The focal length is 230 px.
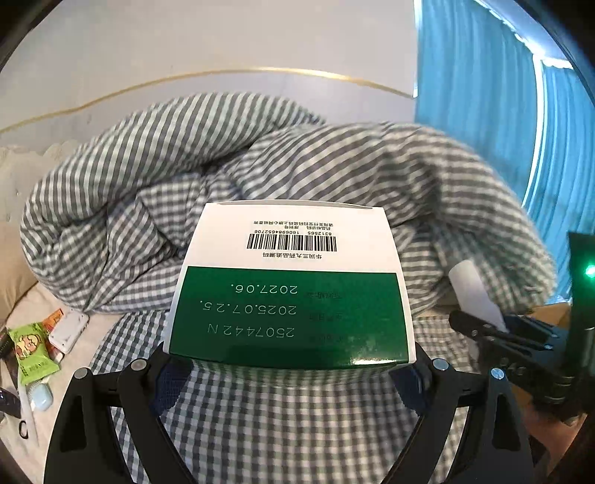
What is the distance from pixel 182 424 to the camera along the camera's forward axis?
0.718 ft

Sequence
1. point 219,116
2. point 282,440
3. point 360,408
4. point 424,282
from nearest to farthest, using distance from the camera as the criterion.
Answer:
1. point 282,440
2. point 360,408
3. point 219,116
4. point 424,282

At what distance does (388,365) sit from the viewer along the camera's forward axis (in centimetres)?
7.3

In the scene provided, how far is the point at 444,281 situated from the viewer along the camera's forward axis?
1.276 feet

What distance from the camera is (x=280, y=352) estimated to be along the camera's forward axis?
0.07 meters

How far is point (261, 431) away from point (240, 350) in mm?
240

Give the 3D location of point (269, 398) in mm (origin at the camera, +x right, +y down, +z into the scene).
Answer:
(-28, 199, 273)

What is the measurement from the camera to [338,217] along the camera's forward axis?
0.354 feet

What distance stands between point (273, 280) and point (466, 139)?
173.1 cm

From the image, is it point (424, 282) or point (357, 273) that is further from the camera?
point (424, 282)

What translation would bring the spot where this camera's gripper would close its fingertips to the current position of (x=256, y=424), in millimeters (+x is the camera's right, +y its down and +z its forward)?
(-41, 182, 103)

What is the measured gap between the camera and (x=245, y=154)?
1.201 ft

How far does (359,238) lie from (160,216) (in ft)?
1.15

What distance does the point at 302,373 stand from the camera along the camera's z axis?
7.9 cm

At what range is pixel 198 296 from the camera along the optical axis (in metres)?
0.09

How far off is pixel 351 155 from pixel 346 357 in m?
0.28

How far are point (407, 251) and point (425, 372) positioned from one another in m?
0.36

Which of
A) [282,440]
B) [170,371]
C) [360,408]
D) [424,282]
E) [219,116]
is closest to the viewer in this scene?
[170,371]

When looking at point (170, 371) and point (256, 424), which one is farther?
point (256, 424)

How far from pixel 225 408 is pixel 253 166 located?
0.36 metres

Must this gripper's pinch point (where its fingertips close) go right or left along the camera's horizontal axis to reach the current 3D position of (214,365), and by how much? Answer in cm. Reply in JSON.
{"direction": "left", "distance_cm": 2.9}

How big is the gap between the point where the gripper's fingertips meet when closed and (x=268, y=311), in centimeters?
4.9

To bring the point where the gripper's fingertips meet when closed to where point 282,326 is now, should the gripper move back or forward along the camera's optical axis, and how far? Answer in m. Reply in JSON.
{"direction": "back", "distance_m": 0.050}

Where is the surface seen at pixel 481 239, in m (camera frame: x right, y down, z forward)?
(0.320, -0.025, 0.282)

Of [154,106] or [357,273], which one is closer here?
[357,273]

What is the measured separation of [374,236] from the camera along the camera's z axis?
0.335 ft

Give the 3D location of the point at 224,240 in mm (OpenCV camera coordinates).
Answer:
(-29, -6, 100)
